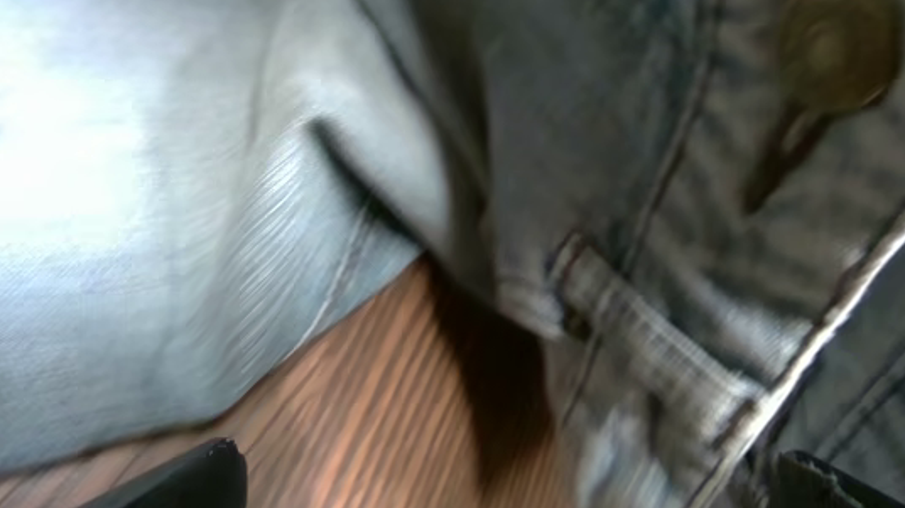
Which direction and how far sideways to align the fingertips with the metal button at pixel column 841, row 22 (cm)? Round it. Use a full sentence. I need to move sideways to line up with the metal button at pixel column 841, row 22, and the move is 5 cm right.
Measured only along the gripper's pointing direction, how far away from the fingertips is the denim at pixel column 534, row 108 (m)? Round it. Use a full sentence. Measured along the approach axis, the fingertips are short of the denim at pixel column 534, row 108 by 0.06 m.
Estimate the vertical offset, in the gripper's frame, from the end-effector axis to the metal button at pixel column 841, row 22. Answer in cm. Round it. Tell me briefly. Go 7 cm up.
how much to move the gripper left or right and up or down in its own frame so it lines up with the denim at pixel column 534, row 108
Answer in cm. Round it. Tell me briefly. Go 1 cm right and 5 cm up.
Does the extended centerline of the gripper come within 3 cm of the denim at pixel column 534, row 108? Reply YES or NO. NO.
